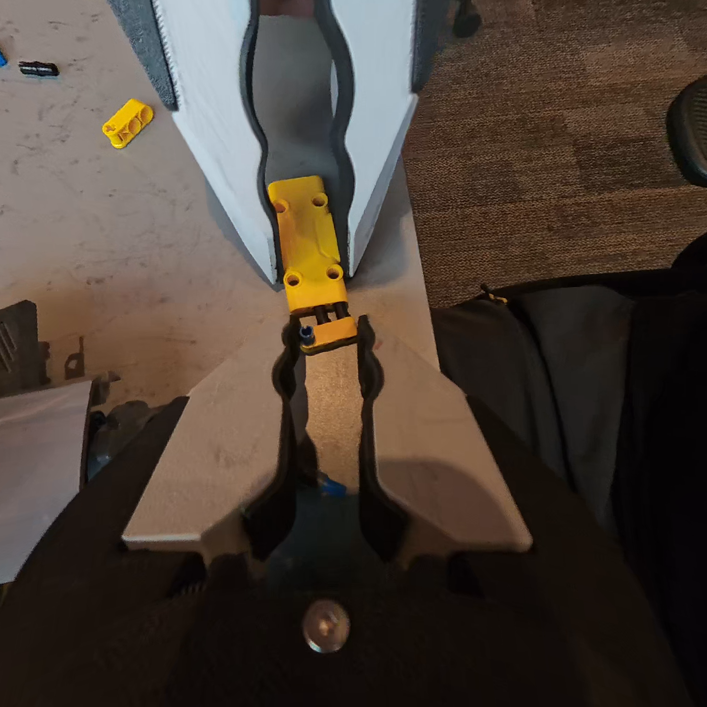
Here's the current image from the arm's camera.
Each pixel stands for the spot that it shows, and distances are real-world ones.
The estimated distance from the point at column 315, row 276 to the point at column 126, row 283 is 80 millimetres.
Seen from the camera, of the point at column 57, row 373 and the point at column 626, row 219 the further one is the point at column 626, row 219.
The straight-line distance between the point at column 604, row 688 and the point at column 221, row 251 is 165 millimetres.
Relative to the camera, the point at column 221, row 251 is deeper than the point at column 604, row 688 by 114 millimetres.
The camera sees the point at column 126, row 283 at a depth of 155 millimetres.
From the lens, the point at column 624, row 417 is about 240 millimetres away.
